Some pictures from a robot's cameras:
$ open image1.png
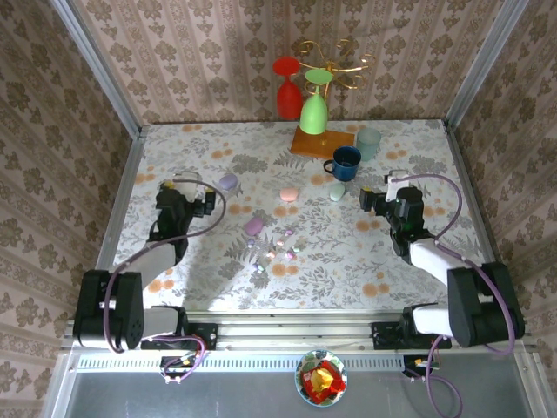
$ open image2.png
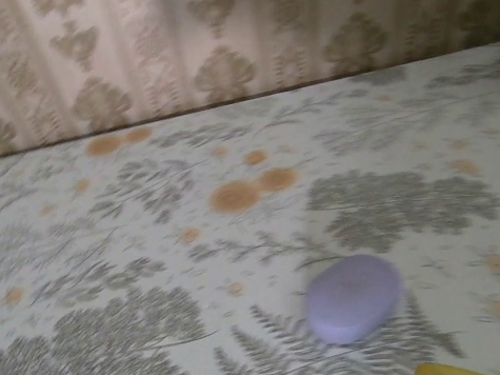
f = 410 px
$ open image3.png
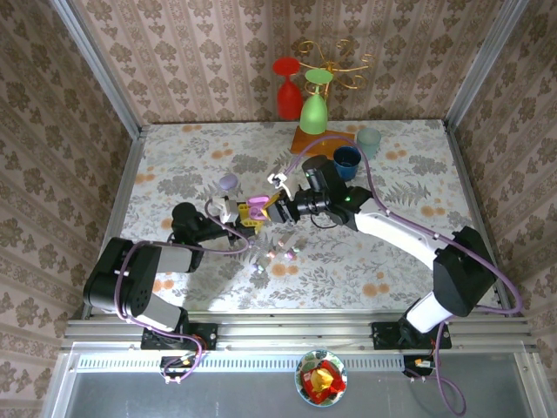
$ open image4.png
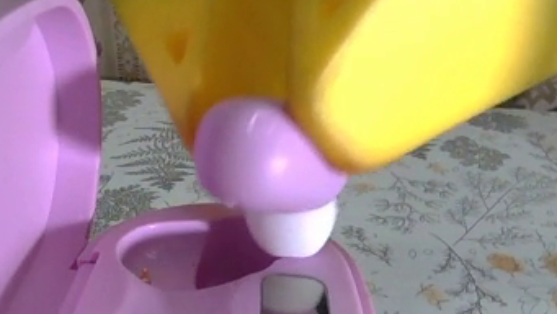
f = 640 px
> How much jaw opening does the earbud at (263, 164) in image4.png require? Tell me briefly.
About 1.1cm.
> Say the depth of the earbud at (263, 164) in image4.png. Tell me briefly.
The depth is 7.1cm.
